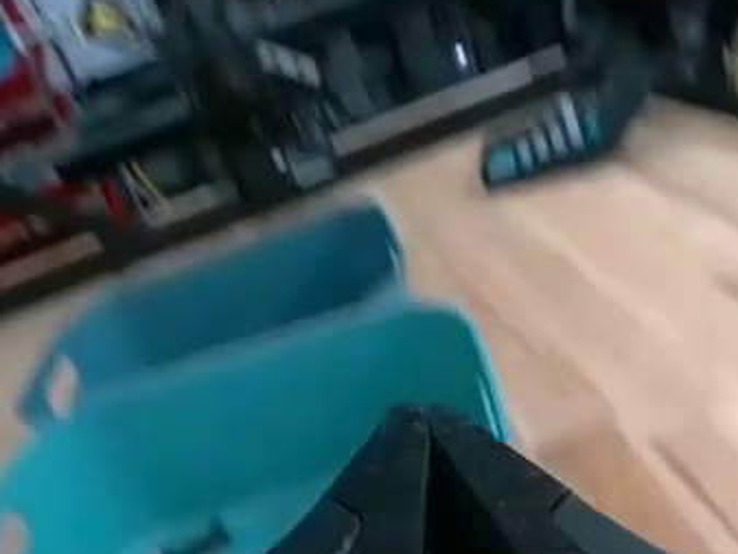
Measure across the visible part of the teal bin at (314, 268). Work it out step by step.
Actual size ≈ 21.4 cm
Edges: (37, 370), (395, 239)
Size in pixels = √((395 − 37)² + (370 − 239)²) = 381 px
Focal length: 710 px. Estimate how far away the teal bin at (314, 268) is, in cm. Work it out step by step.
Depth = focal length × actual size / size in pixels = 710 × 21.4 / 381 = 39.9 cm
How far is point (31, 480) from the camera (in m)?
0.301
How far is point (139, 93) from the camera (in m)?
1.273
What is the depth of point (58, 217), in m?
0.694
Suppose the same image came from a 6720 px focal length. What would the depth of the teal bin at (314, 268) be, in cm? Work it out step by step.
Depth = focal length × actual size / size in pixels = 6720 × 21.4 / 381 = 377.4 cm
